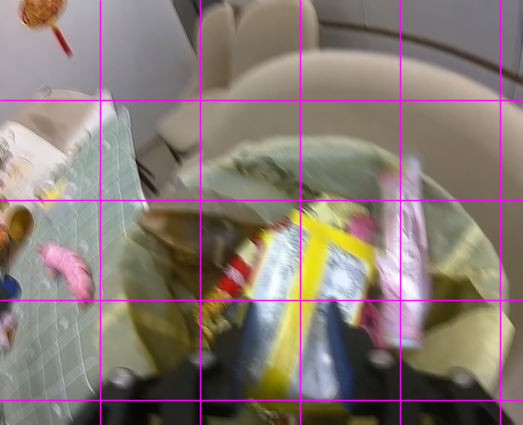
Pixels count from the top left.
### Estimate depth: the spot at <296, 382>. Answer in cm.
~10.2 cm

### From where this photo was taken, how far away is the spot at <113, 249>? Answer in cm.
~29.0 cm

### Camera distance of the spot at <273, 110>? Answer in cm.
~21.5 cm

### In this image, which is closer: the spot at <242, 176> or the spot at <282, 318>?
the spot at <282, 318>

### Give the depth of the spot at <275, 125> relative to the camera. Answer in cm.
~21.6 cm

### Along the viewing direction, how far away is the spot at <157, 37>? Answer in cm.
~165.4 cm

